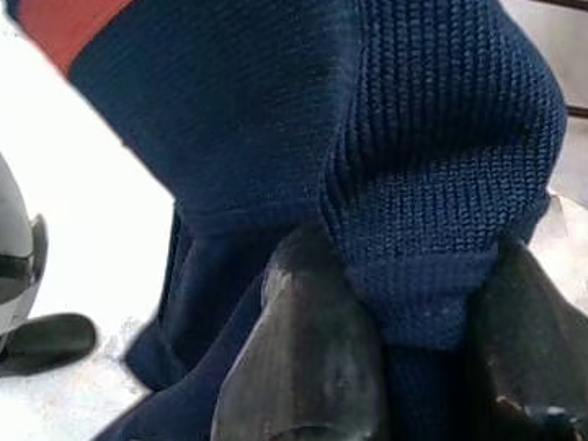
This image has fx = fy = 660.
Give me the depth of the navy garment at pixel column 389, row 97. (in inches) That's 2.8 inches.
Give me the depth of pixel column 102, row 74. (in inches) That's 4.4 inches.
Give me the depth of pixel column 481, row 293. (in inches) That's 2.6 inches.
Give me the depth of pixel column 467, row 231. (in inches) That's 2.7 inches.
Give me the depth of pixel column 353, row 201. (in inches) That's 2.9 inches.
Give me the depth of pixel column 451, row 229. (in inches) That's 2.7 inches.
